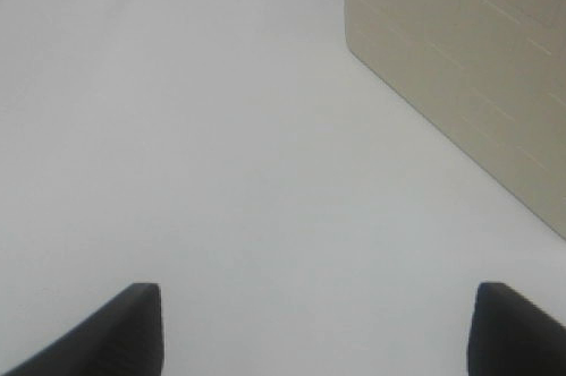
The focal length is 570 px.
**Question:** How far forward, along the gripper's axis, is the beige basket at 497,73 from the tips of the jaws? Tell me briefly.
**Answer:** The approach-axis offset between the TCP and the beige basket at 497,73 is 28 centimeters.

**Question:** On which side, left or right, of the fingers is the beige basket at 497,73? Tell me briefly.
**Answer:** To reach the beige basket at 497,73, the hand has to go right.

